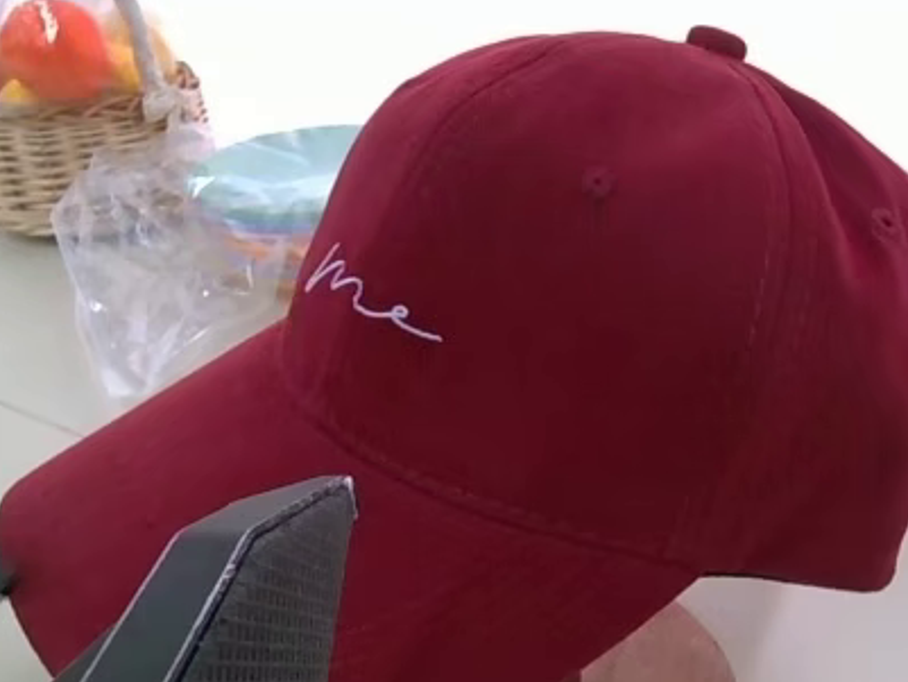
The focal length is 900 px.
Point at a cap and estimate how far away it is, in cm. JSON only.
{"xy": [619, 345], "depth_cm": 17.6}
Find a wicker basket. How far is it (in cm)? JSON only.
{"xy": [19, 152], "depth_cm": 66.7}
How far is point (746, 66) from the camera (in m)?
0.198
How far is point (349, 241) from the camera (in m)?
0.195
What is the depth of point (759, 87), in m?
0.192
